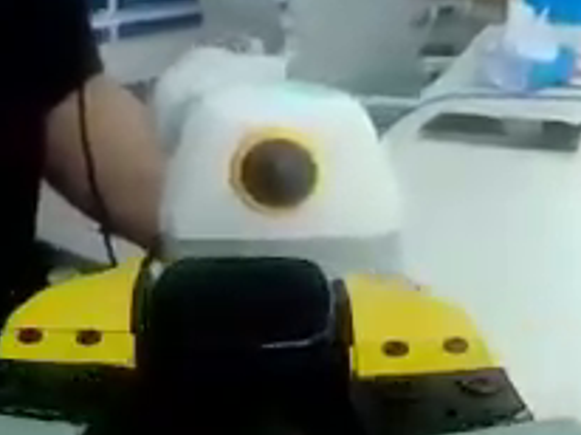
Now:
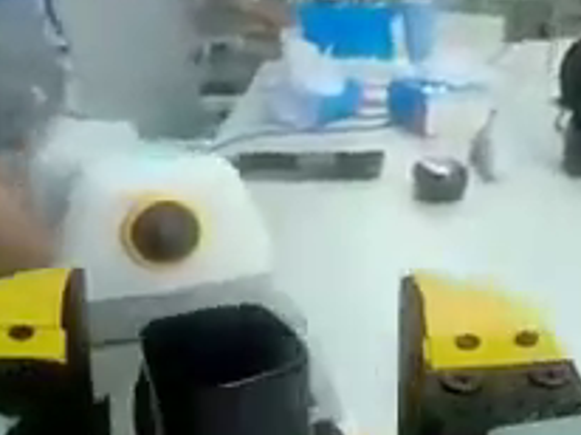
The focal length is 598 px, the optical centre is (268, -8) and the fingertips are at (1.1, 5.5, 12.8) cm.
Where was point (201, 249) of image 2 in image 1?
[318, 194]
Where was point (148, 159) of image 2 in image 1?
[277, 93]
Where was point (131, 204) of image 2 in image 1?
[243, 137]
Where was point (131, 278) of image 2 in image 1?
[240, 220]
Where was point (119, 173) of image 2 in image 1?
[241, 104]
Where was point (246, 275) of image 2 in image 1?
[373, 230]
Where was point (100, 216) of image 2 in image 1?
[213, 147]
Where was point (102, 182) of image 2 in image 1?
[221, 111]
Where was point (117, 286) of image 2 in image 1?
[224, 227]
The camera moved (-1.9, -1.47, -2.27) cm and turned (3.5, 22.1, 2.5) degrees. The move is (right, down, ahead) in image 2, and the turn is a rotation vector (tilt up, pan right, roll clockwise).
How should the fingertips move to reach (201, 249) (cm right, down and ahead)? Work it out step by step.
Match in image 1: (318, 194)
Lens distortion: too large to triangulate
Estimated depth: about 18.5 cm
Right of the camera: about -2.2 cm
Down from the camera: about 8.5 cm
Offset = (right, down, depth) - fingertips = (-2.2, 8.5, 18.5) - (1.1, 5.5, 12.8) = (-3.3, 3.0, 5.7) cm
Between the fingers? no
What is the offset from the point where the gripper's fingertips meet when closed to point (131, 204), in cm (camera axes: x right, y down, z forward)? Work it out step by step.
Match in image 1: (243, 137)
Lens distortion: too large to triangulate
Estimated depth: about 17.5 cm
Right of the camera: about -4.3 cm
Down from the camera: about 6.6 cm
Offset = (right, down, depth) - fingertips = (-4.3, 6.6, 17.5) - (1.1, 5.5, 12.8) = (-5.4, 1.1, 4.7) cm
Between the fingers? no
